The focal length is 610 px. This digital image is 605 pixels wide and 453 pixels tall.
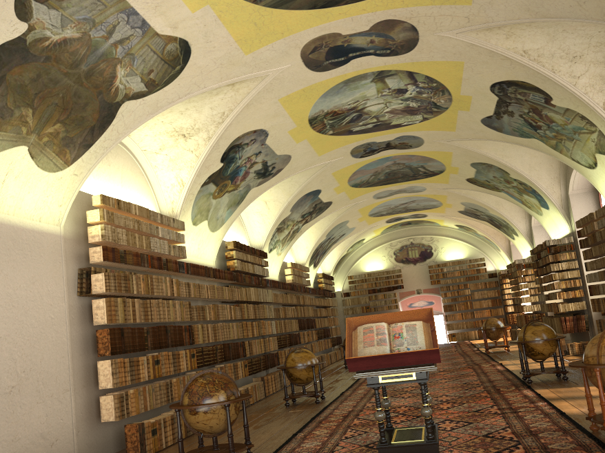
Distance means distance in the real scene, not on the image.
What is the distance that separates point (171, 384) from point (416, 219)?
26.1 m

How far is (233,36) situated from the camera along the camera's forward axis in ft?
36.1

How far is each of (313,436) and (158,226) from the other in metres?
5.71

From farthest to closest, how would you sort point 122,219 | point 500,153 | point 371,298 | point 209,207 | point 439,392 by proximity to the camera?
1. point 371,298
2. point 500,153
3. point 209,207
4. point 439,392
5. point 122,219

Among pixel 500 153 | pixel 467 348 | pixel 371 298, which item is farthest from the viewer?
pixel 371 298

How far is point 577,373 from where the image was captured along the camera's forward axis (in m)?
15.2

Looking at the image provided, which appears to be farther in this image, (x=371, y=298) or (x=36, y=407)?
(x=371, y=298)

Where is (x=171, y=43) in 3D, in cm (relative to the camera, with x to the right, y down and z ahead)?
(-221, -309, 1027)

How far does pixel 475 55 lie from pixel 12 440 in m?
11.2

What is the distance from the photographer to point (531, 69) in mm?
12972

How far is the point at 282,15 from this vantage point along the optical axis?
1091 cm

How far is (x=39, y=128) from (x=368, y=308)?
30830 millimetres

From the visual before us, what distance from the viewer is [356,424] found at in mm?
11328

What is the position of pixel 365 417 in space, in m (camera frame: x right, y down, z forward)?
(1.24, 3.77, 12.04)

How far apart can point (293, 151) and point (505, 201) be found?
542 inches

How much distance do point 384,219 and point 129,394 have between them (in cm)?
2508

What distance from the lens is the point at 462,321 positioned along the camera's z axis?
37892 millimetres

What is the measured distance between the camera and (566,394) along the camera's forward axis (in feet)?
40.0

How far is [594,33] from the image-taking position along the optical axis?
468 inches

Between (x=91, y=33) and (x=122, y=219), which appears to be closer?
(x=91, y=33)

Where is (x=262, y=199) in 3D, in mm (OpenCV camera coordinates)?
(-1411, -967, 21714)

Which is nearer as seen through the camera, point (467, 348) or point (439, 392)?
point (439, 392)

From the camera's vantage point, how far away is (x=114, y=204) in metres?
11.6
